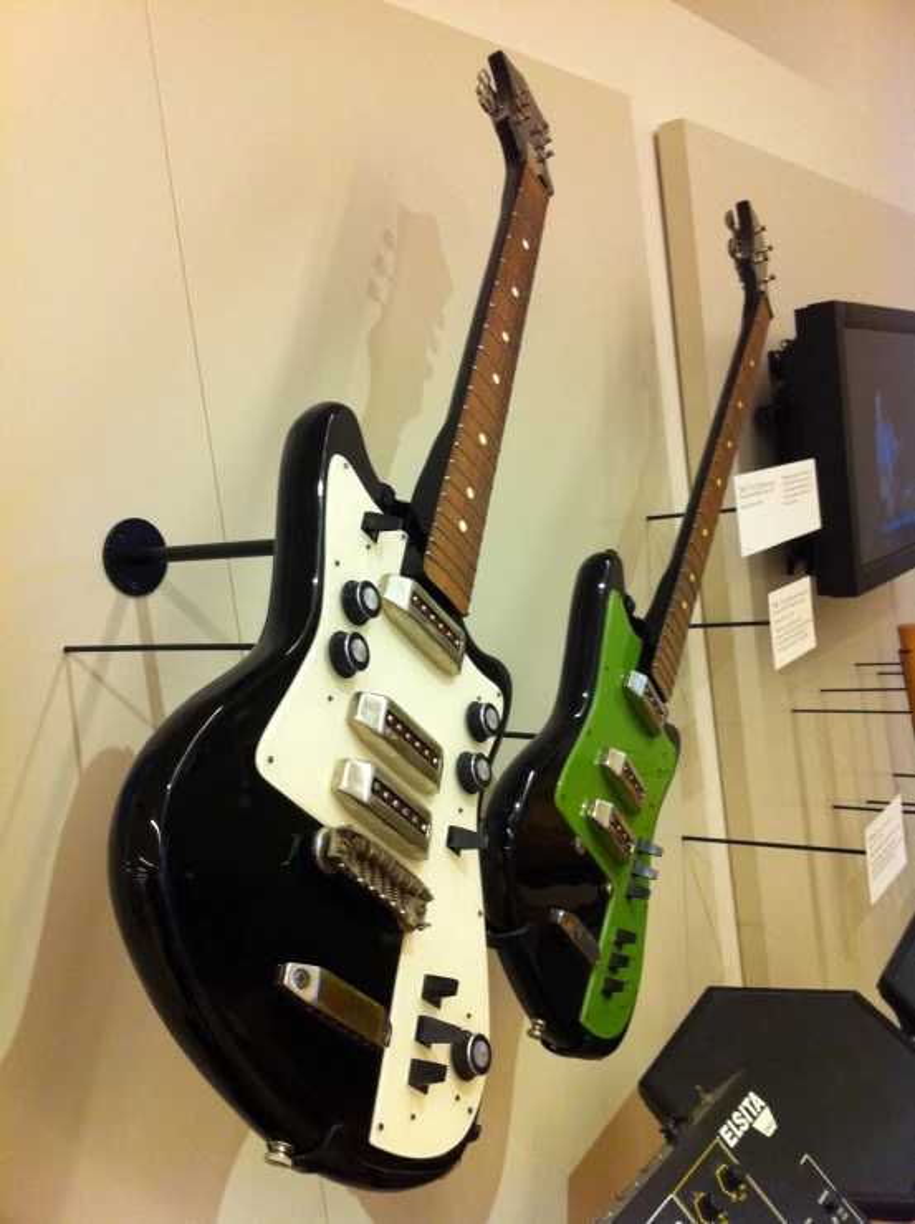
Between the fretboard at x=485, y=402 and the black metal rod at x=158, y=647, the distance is 0.36 metres.
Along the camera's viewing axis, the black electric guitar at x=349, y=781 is 1.08 metres out.
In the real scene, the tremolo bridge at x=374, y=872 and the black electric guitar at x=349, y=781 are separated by 0.07 metres, point to point.
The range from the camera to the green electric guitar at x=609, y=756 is 1.39 metres.
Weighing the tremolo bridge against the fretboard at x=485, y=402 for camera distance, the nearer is the tremolo bridge.
